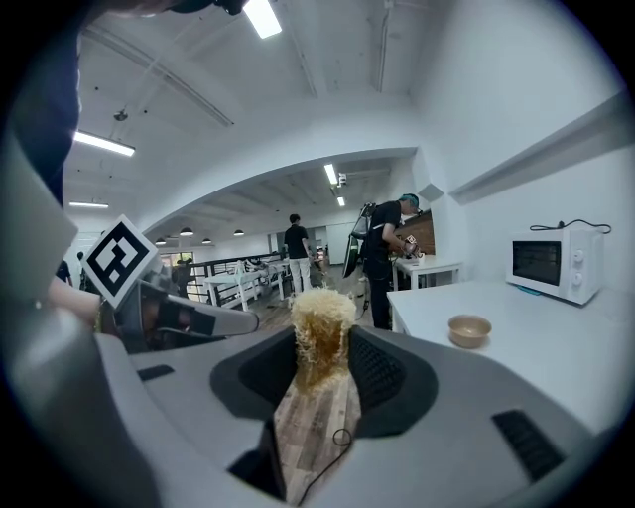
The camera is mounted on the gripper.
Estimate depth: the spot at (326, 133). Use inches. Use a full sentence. The distance between the lens and the spot at (326, 133) is 64.1 inches.
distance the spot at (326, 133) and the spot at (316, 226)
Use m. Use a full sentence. The Euclidean distance from the spot at (326, 133) to the spot at (316, 226) measures 3.871 meters.
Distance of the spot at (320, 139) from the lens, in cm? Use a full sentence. From where the picture was taken, the spot at (320, 139) is about 164.9 centimeters away.
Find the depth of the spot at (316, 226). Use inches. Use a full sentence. Relative to the camera, the spot at (316, 226) sits at a depth of 214.4 inches.
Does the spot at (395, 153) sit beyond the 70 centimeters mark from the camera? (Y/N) Y
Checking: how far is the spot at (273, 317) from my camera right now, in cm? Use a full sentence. The estimated depth of the spot at (273, 317) from the camera is 227.9 centimeters.
